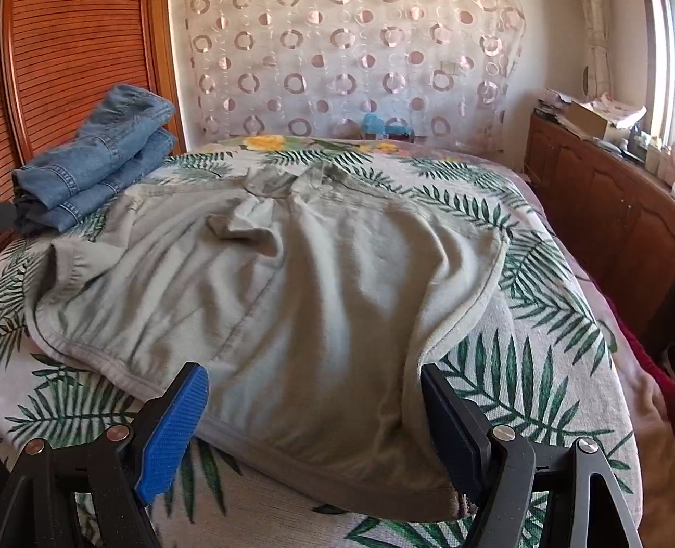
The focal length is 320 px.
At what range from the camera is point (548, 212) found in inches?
60.79

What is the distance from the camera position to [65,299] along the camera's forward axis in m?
0.162

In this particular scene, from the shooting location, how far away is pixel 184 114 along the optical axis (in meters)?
2.012

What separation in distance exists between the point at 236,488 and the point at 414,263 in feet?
0.468

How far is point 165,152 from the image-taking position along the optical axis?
0.430 metres

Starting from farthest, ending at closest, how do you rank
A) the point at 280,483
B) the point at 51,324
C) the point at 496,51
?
the point at 496,51
the point at 51,324
the point at 280,483

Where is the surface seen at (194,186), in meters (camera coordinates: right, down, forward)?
(-0.152, -0.096, 0.319)

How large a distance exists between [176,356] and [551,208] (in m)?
1.916

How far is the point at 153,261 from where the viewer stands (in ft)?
0.638

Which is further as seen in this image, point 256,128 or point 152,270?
point 256,128

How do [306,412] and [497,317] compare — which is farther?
[497,317]

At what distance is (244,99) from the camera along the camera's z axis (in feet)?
6.327

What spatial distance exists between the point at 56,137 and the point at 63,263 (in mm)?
932

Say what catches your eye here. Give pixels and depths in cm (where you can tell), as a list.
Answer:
- pants (303, 283): 17.2 cm
- slatted wooden wall (53, 33)

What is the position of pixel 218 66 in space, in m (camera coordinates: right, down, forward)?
(-0.775, -1.434, 1.779)

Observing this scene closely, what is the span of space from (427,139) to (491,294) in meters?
2.006

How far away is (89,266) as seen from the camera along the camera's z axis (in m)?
0.172

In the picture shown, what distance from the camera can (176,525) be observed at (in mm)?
81
